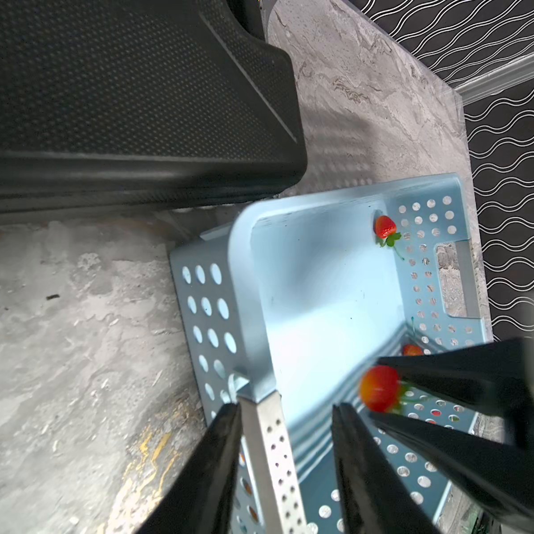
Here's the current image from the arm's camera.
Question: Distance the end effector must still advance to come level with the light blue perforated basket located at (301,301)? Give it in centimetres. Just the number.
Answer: 13.8

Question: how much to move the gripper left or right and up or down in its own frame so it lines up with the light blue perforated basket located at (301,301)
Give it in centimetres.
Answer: right: 0.8, then down: 5.1

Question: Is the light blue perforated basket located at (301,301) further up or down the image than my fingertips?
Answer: up

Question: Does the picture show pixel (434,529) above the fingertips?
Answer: no

